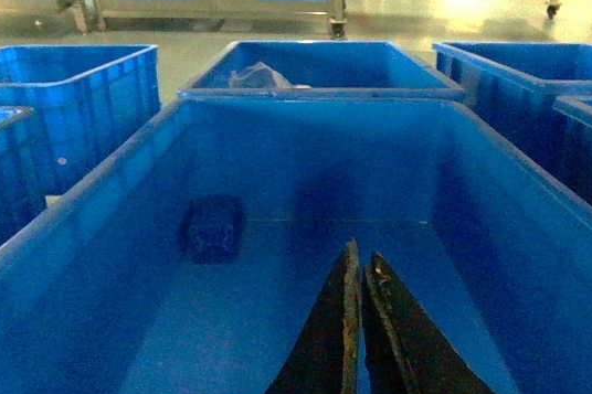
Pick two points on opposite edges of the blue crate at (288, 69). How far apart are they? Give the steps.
Actual size ≈ 33.8 cm
Opposite edges: (205, 69), (437, 70)
Apparent size = √((437 - 205)² + (70 - 69)²) = 232 px
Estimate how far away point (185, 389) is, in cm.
33.8
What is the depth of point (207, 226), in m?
0.459
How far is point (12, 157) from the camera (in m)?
0.437
